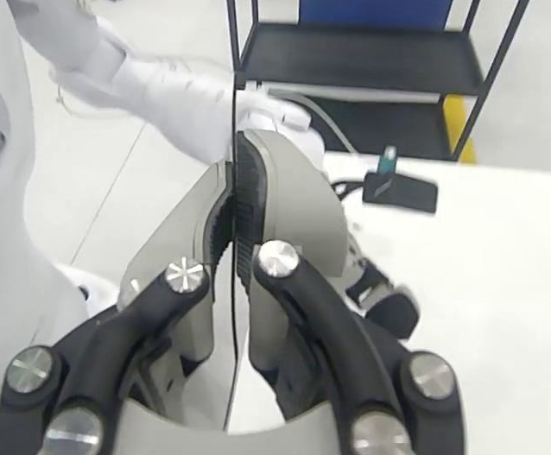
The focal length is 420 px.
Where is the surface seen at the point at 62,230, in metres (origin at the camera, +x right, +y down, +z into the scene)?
(-0.772, 0.018, 1.446)

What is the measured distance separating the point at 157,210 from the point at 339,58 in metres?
0.874

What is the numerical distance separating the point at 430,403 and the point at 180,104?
0.471m

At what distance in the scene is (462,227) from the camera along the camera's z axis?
70.3 cm

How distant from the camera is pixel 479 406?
557mm

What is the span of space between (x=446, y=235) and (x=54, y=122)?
1715mm

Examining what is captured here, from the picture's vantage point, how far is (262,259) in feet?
0.297

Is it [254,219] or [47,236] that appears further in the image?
[47,236]

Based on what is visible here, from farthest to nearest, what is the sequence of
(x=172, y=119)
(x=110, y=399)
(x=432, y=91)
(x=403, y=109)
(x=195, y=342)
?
(x=403, y=109) → (x=432, y=91) → (x=172, y=119) → (x=195, y=342) → (x=110, y=399)

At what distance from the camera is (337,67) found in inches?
56.08

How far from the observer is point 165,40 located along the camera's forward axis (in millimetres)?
2226

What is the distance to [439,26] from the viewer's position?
5.150ft

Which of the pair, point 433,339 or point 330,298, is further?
point 433,339

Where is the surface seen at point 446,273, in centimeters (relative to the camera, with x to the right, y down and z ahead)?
(25.0, 6.3, 65.8)

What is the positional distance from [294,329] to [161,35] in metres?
2.536

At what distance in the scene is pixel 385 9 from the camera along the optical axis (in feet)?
5.054

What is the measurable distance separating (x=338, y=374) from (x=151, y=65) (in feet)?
1.678

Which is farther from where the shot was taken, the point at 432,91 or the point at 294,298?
the point at 432,91

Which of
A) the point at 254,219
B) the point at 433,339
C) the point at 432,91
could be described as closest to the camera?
the point at 254,219

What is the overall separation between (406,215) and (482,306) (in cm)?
16.8

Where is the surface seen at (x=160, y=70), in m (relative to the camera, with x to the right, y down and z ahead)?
(-0.143, -0.201, 0.496)

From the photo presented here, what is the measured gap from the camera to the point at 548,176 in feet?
2.511

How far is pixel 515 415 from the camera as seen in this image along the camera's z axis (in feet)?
1.813
